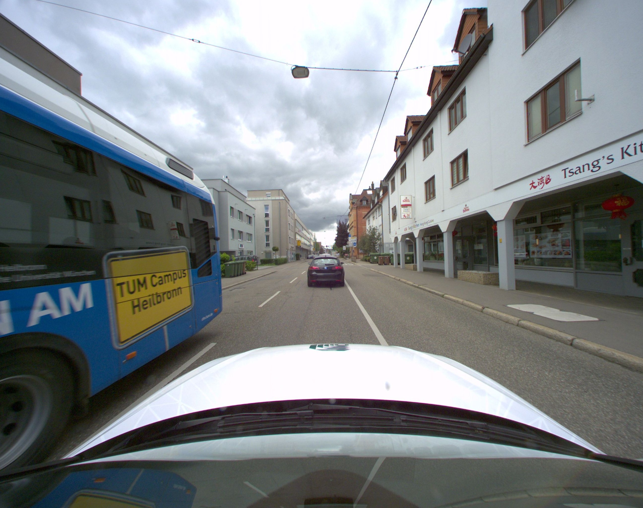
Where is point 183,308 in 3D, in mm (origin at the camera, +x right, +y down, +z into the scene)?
(-2167, 841, 3656)

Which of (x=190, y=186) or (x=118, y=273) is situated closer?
(x=118, y=273)

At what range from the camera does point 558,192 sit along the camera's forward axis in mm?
7240

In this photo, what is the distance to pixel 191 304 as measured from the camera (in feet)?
12.8

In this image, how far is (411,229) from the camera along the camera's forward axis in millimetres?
18214

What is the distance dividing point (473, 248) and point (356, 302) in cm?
1069

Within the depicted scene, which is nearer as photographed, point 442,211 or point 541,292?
point 541,292

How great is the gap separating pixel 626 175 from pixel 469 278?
6.50 m

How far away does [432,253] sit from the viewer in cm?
2373

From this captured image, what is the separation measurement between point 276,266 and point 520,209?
2791cm

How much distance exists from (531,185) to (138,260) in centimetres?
975

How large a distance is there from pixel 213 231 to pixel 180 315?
2.00 meters

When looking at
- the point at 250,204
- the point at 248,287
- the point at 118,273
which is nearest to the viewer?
the point at 118,273

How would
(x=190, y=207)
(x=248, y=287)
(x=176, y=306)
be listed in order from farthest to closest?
(x=248, y=287), (x=190, y=207), (x=176, y=306)

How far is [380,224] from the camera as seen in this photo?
117 feet

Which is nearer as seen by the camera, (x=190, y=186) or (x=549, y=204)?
(x=190, y=186)

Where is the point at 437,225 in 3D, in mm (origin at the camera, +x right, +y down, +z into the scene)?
(6725, -1601, 14487)

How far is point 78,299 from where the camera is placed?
2.15 metres

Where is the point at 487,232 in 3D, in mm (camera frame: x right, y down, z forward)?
(8783, -1064, 13088)

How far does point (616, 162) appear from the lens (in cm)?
510

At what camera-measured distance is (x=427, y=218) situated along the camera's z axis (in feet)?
50.0

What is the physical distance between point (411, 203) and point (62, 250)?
58.2 ft

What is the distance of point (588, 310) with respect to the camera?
5.36m
